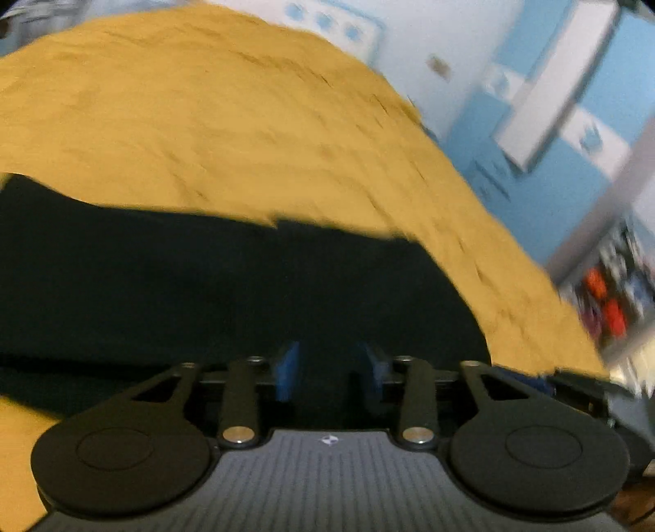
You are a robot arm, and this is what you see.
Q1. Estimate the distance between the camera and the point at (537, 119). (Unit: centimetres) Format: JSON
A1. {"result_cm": 124.6}

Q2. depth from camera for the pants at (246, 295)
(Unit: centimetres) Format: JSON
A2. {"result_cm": 19.3}

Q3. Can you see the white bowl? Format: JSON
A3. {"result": false}

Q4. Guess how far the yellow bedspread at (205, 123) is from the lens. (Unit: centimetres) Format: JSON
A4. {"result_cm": 41.8}

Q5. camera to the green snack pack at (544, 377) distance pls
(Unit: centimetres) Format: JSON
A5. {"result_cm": null}

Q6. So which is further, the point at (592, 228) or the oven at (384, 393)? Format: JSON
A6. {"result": null}

